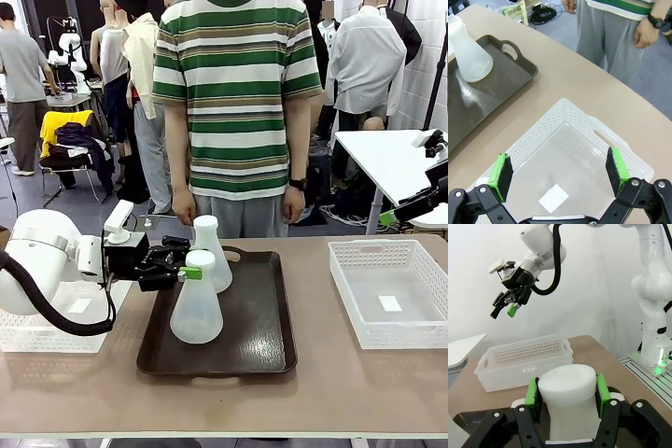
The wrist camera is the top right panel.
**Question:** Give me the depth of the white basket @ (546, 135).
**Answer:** It's 0.34 m away.

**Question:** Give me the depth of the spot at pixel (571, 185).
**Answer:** It's 0.31 m away.

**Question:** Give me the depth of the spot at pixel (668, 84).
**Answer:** It's 1.39 m away.

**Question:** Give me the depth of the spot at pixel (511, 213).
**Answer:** It's 0.29 m away.

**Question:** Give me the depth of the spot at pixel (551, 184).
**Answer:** It's 0.31 m away.

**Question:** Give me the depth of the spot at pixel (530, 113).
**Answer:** It's 0.39 m away.

